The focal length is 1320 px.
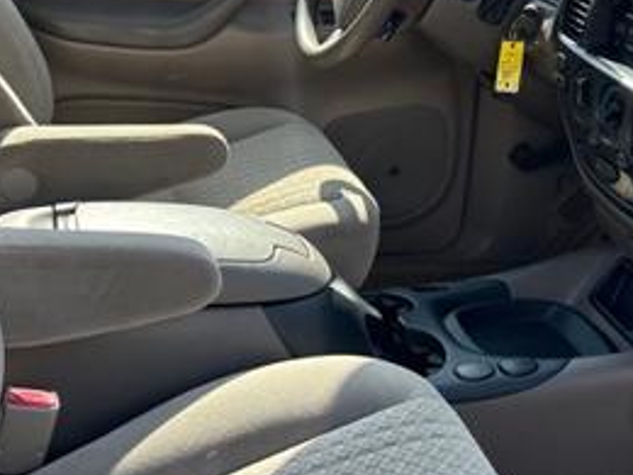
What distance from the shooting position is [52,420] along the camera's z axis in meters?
1.42

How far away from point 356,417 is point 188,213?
569 millimetres

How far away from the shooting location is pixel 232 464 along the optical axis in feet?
4.28

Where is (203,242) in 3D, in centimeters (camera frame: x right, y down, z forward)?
(-14, 1, 166)

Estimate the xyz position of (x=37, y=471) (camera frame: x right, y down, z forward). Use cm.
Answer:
(-29, 24, 136)

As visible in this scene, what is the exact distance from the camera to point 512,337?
2083 mm

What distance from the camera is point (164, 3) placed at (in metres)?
2.73

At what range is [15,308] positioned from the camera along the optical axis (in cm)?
141

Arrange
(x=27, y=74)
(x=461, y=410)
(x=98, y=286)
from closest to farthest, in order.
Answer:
(x=98, y=286)
(x=461, y=410)
(x=27, y=74)

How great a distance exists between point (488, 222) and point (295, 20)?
1.80 ft

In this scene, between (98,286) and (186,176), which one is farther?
(186,176)

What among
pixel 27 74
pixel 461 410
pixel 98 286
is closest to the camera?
pixel 98 286

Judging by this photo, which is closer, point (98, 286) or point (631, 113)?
point (98, 286)

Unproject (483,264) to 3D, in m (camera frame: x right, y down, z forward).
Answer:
(0.33, 0.05, 2.62)

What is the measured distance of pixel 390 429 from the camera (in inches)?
51.4

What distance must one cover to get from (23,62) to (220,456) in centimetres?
121

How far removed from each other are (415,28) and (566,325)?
0.65m

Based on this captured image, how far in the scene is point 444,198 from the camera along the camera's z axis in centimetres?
264

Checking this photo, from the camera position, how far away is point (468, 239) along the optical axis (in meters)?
2.64

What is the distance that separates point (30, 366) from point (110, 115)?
127 cm

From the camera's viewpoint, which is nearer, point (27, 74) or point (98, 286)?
point (98, 286)

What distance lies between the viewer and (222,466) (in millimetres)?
1303

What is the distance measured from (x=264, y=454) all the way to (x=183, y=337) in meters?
0.26
